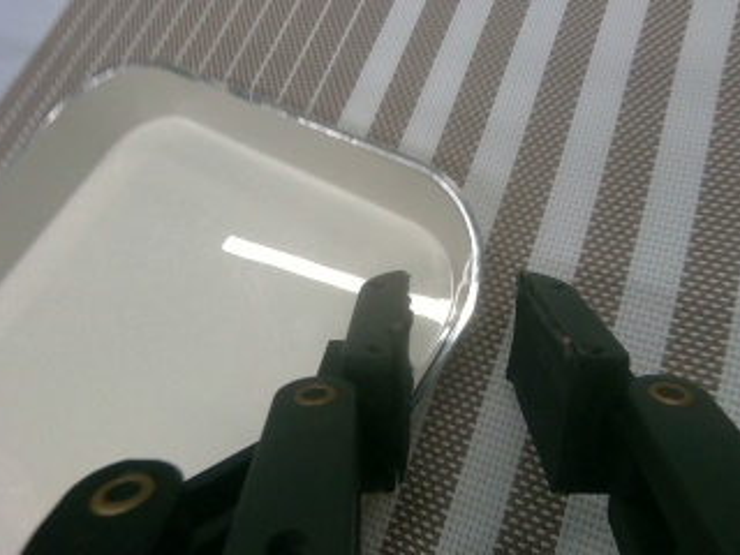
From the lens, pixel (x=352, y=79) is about 6.3 in away.
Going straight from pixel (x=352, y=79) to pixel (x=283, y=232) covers 2.3 in.
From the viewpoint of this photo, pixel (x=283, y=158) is 6.0 in away.
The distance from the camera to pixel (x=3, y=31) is 9.2 in.
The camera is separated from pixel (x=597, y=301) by 4.4 in.
